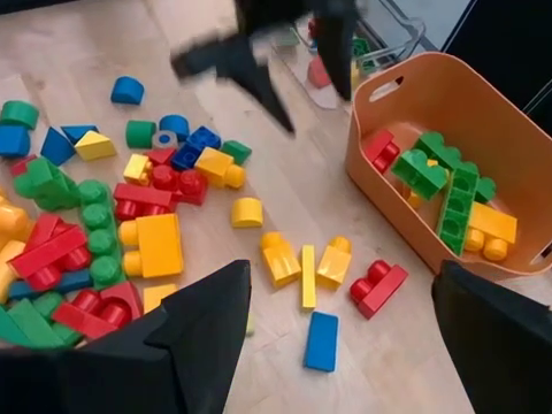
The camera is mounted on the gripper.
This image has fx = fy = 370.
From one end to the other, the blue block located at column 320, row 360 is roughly 6 cm.
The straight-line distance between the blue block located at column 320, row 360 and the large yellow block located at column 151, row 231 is 22 cm.
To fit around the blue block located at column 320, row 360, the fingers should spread 3 cm.
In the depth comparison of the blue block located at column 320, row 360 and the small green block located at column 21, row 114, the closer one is the blue block.
